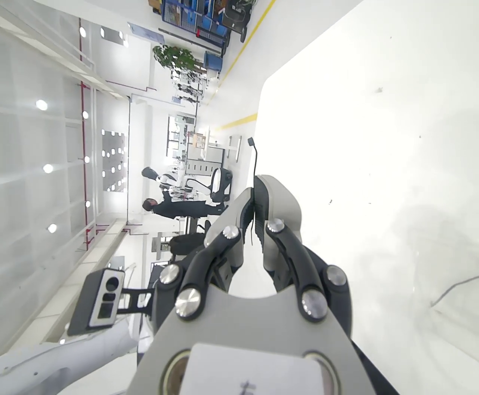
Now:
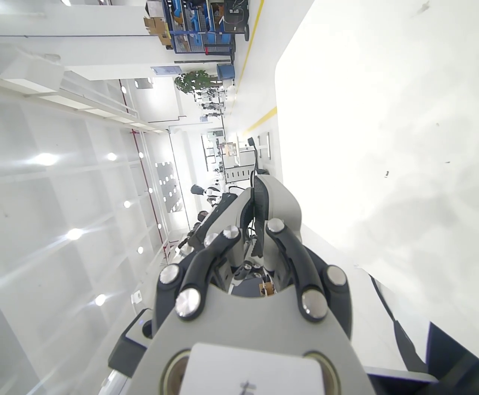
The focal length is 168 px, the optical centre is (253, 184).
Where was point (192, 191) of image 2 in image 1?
[143, 173]
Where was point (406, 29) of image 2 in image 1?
[368, 98]
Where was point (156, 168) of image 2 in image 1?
[101, 136]
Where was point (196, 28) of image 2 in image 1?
[193, 6]
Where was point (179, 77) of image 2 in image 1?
[159, 46]
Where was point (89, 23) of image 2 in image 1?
out of view
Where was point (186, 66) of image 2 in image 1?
[171, 39]
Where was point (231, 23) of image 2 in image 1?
[231, 18]
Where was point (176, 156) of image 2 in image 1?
[132, 130]
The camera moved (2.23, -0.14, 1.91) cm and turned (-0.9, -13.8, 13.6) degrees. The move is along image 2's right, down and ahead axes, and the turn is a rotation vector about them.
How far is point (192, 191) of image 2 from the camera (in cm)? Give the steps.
Match in image 1: (143, 173)
Lens distortion: small
Without the rotation = (143, 173) rotated by (0.9, 13.8, -13.6) degrees = (194, 191)
Disparity in x = 194 - 192 = 2 px, too small to triangulate
Estimated depth: about 313.2 cm
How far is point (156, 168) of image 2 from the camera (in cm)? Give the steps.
Match in image 1: (101, 136)
Lens distortion: small
Without the rotation = (101, 136) rotated by (0.9, 13.8, -13.6) degrees = (156, 168)
Disparity in x = 156 - 156 = 0 px, too small to triangulate
Estimated depth: about 694.5 cm
